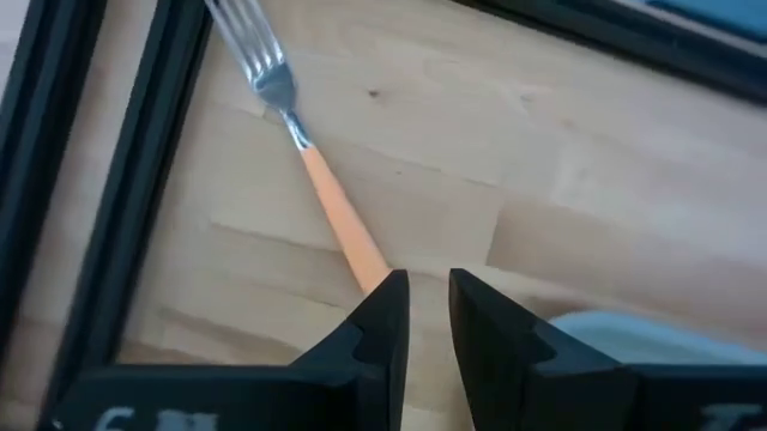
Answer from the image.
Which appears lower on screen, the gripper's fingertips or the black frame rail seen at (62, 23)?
the gripper's fingertips
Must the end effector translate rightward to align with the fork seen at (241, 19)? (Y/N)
N
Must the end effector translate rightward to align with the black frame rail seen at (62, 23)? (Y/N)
N
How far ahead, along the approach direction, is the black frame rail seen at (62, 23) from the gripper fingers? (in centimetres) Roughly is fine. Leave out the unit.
11
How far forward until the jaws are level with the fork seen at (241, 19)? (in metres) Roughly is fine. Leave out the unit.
0.14
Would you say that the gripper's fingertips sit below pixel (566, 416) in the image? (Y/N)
N
